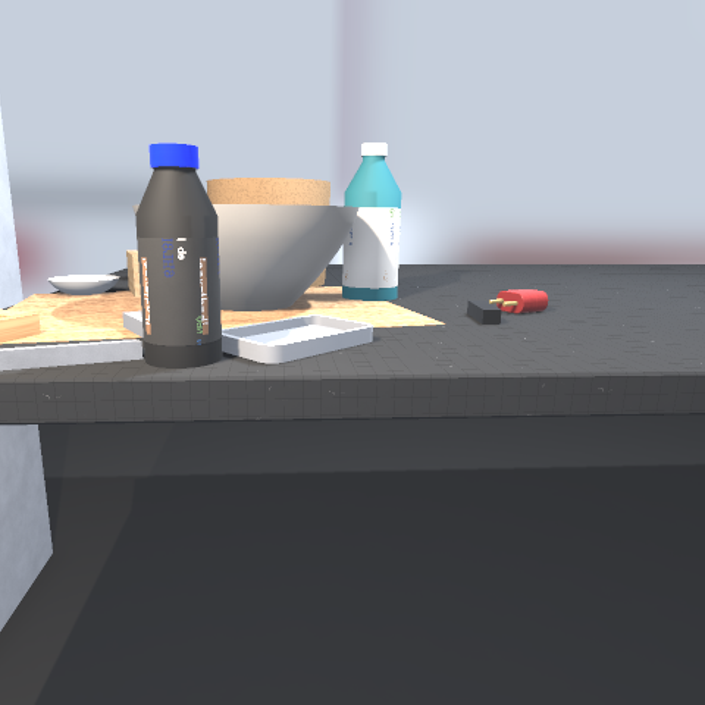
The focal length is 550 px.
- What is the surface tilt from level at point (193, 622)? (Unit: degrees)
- around 0 degrees
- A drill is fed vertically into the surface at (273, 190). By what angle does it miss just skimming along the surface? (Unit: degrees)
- around 1 degree
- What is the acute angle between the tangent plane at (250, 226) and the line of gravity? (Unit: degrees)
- around 25 degrees
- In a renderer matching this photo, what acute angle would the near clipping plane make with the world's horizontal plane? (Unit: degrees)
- around 76 degrees
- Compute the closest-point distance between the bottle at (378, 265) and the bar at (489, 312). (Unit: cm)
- around 11.1 centimeters
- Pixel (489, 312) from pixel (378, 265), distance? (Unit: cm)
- around 17.0 centimeters
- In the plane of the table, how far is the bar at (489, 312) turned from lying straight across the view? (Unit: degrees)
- around 88 degrees
